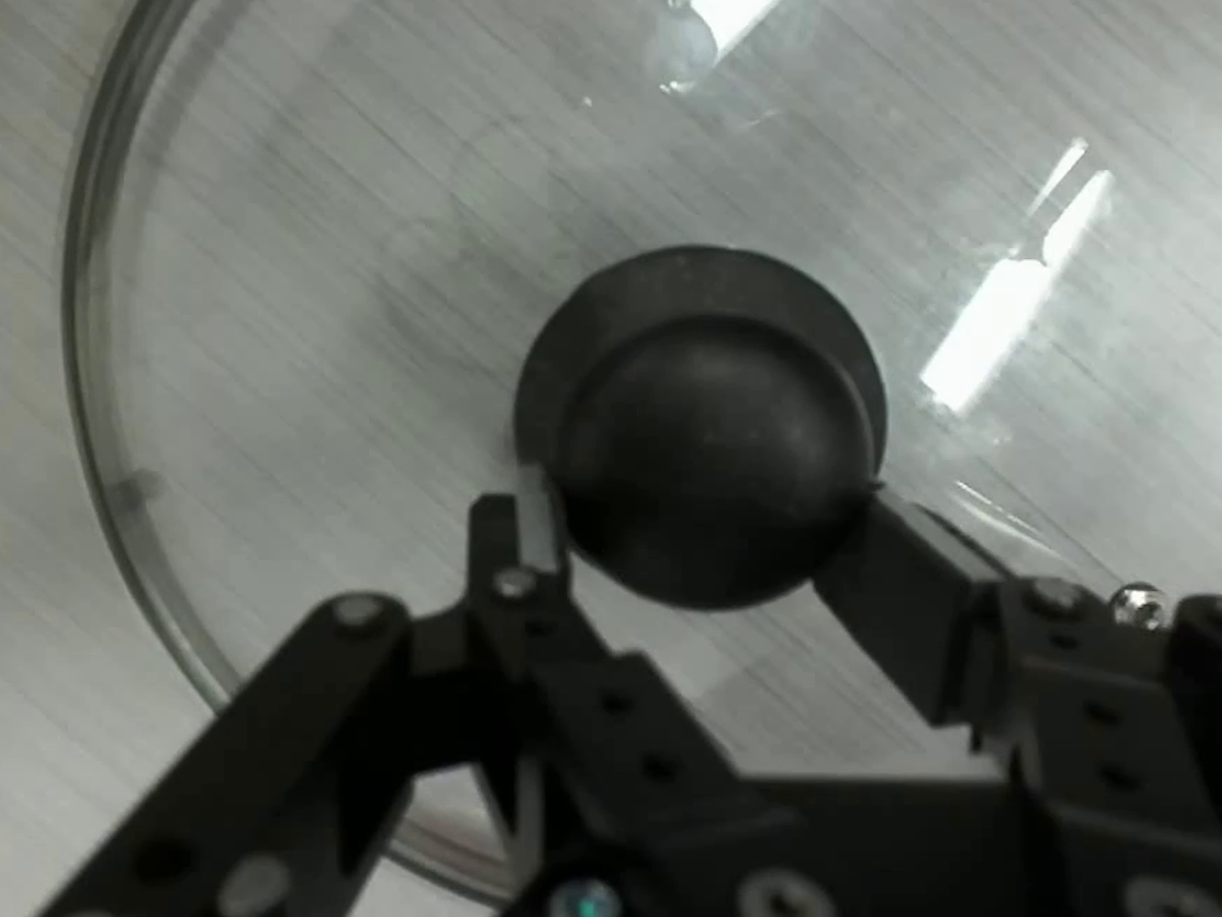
the dark round knob measured width: 0.058 m
distance between the lid at <1026, 117> and the dark round knob at <698, 396>: 0.089 m
far object the dark round knob vs the lid: the lid
